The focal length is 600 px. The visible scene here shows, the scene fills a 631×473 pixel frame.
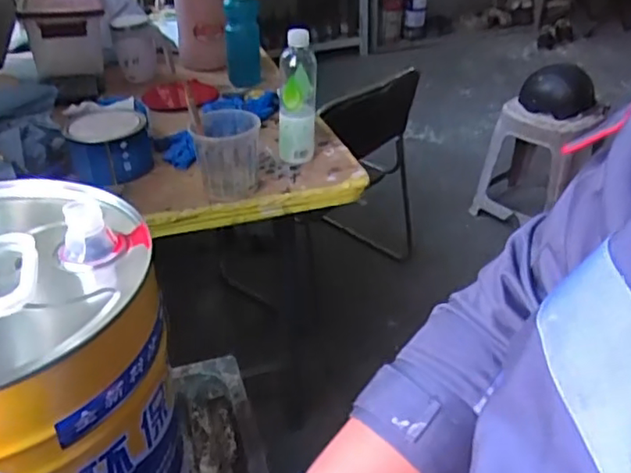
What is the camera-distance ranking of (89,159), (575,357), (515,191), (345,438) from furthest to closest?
(515,191)
(89,159)
(345,438)
(575,357)

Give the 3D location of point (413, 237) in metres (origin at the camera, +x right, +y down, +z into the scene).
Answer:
(0.350, 0.004, 2.162)

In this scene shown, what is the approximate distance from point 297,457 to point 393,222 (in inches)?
32.87

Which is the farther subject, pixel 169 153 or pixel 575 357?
pixel 169 153

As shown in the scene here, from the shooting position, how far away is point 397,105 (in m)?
1.641

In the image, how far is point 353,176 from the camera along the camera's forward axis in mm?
973

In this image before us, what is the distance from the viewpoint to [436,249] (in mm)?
2159

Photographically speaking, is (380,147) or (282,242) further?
(282,242)

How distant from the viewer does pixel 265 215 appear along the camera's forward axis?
93.6 centimetres

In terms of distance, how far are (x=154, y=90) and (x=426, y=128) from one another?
163.6 cm

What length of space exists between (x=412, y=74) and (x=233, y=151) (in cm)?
88.1

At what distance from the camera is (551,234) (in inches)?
13.90

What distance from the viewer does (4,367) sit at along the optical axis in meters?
0.355

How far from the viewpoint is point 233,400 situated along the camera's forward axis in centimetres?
73.9

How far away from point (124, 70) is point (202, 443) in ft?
3.274

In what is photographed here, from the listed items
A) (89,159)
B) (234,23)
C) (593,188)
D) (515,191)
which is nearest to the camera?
(593,188)

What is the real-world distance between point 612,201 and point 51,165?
925mm

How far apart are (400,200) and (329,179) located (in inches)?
41.56

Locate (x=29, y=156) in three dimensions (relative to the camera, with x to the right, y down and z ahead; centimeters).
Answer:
(-46.2, -12.9, 95.5)

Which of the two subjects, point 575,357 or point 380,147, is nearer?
point 575,357

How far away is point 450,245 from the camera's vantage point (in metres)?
2.174

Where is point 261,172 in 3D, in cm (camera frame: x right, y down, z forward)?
(-9.0, -10.7, 99.7)

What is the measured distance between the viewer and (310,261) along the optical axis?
195.2cm
